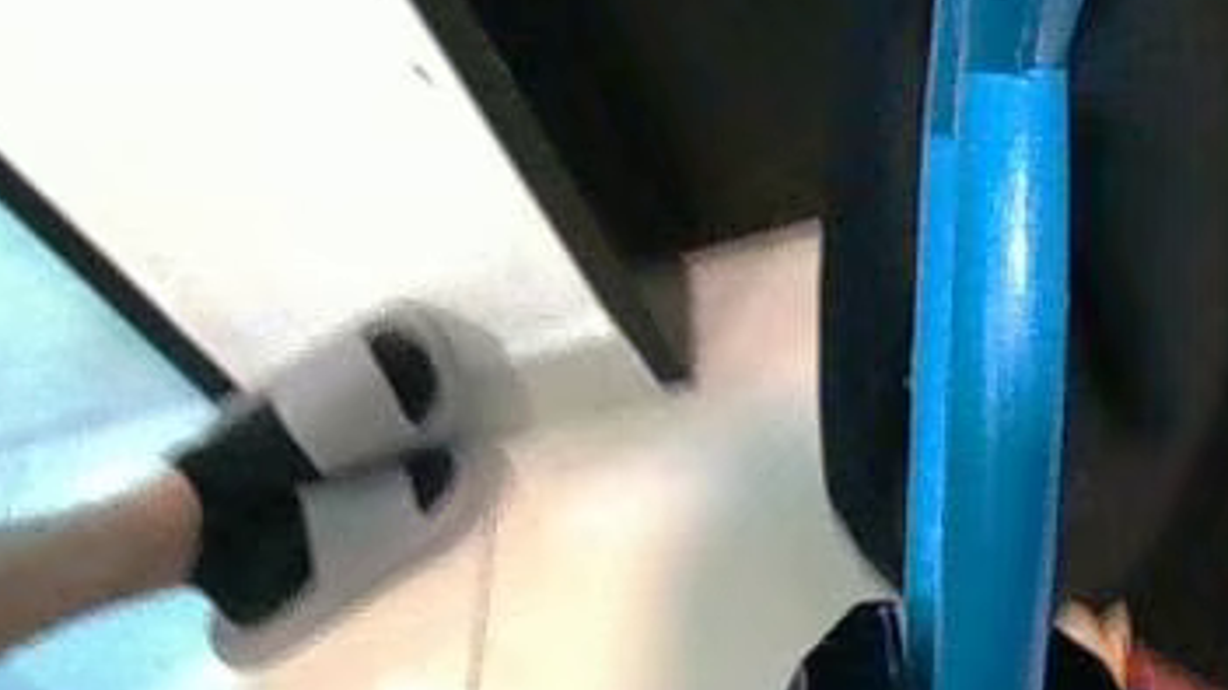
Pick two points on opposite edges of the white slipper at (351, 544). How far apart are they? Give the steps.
Physical span: about 10.1 cm
Endpoints: (312, 486), (382, 591)
Apparent span = sqrt((382 - 312)^2 + (591 - 486)^2) = 126 px
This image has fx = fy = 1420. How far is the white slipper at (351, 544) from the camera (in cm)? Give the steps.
Distance from the camera = focal length * physical span / apparent span = 1420 * 10.1 / 126 = 113.8 cm
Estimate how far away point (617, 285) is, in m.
1.091
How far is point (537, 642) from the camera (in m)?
1.065
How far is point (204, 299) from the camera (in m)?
1.072
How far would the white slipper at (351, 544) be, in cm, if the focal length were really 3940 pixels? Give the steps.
Distance from the camera = focal length * physical span / apparent span = 3940 * 10.1 / 126 = 315.8 cm
